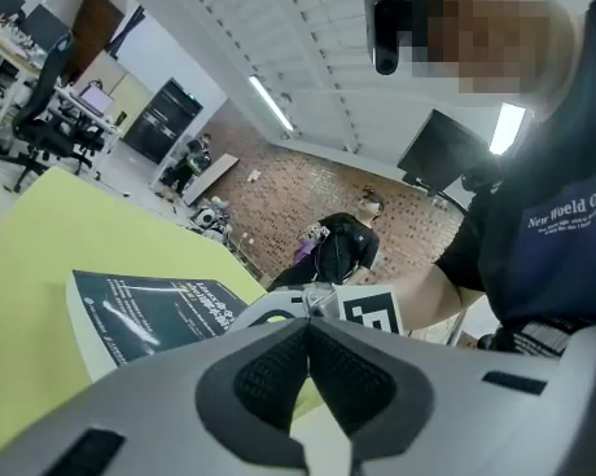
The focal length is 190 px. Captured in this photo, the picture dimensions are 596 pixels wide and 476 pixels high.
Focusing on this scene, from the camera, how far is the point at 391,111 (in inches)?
81.57

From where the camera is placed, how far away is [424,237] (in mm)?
2260

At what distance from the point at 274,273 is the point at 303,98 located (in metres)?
2.991

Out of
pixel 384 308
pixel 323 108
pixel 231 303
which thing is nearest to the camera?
pixel 384 308

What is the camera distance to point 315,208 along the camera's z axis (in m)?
3.235

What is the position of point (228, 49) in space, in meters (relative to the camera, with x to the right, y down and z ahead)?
(-1.184, -3.074, 2.303)

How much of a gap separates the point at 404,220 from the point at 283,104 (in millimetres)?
3089

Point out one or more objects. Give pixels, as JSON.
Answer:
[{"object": "mat", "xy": [3, 313]}, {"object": "book", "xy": [144, 308]}]

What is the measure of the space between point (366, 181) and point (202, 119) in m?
7.549

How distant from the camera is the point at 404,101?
1792mm

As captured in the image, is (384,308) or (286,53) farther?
(286,53)

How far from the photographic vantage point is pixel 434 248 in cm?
215.7

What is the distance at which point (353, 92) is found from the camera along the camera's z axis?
1994mm

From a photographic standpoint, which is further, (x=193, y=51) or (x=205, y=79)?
(x=205, y=79)

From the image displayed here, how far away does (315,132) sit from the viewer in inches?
145.14

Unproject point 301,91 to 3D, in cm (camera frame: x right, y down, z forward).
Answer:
(3.7, -223.3, 250.8)

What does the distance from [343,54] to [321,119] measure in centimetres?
150.7

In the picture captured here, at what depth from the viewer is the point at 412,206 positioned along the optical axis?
2.452 m
